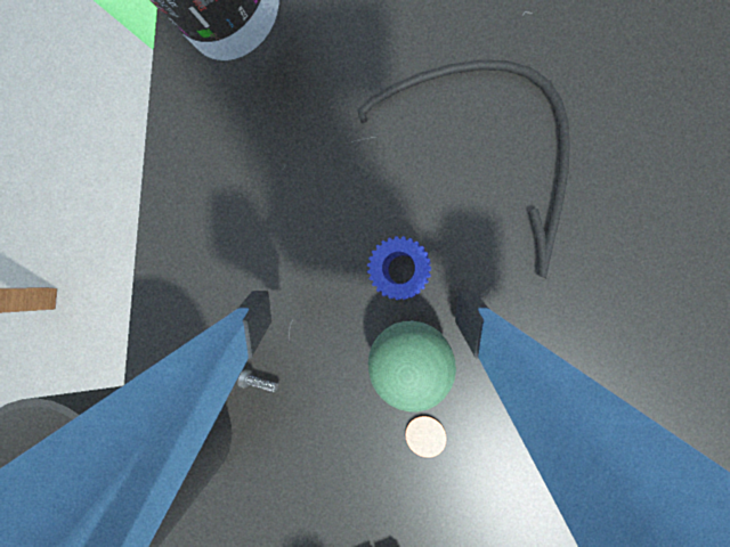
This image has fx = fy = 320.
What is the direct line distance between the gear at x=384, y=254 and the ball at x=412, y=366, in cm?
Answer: Just about 5 cm.
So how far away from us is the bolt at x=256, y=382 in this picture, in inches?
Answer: Somewhere near 7 in.
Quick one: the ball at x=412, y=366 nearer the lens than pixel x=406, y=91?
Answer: yes
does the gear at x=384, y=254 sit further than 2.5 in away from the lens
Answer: yes
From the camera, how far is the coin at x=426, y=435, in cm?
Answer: The camera is 16 cm from the coin at x=426, y=435.
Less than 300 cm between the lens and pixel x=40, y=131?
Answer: yes
